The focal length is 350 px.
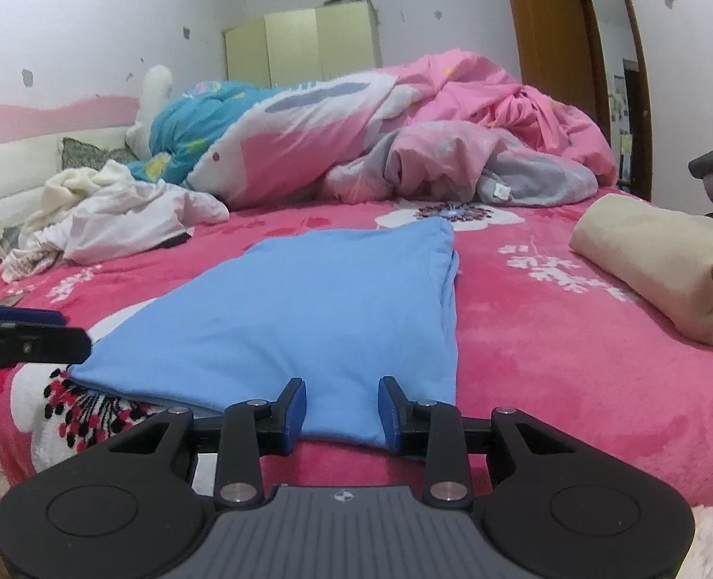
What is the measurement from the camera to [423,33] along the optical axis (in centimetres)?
213.9

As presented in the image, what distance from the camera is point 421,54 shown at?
7.222ft

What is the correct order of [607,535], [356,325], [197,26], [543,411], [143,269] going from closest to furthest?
[607,535] → [543,411] → [356,325] → [143,269] → [197,26]

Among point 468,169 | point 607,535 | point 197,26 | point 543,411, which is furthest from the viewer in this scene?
point 197,26

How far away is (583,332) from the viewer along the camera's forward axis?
0.593 ft

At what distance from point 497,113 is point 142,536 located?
105.1 cm

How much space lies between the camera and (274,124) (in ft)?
2.227

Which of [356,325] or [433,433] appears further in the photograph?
[356,325]

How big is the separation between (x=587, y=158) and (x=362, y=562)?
1.113 m

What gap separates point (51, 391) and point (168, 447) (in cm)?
19.7

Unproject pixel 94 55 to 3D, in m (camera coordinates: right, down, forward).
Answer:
(-1.157, -1.073, 1.028)

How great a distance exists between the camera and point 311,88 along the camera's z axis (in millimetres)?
724

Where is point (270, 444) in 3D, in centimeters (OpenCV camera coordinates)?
(-2.3, 4.1, 8.8)

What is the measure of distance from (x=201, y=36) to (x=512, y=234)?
2436 millimetres

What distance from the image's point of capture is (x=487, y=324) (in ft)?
0.674

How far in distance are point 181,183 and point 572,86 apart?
2540 mm

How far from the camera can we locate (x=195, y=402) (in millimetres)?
150

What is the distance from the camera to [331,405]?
0.476ft

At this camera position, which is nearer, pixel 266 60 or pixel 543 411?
pixel 543 411

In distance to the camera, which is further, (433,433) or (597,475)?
(433,433)

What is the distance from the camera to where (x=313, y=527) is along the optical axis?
4.7cm

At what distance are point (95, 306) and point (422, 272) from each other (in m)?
0.327

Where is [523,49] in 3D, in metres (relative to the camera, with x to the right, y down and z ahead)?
(1.087, -1.551, 1.755)
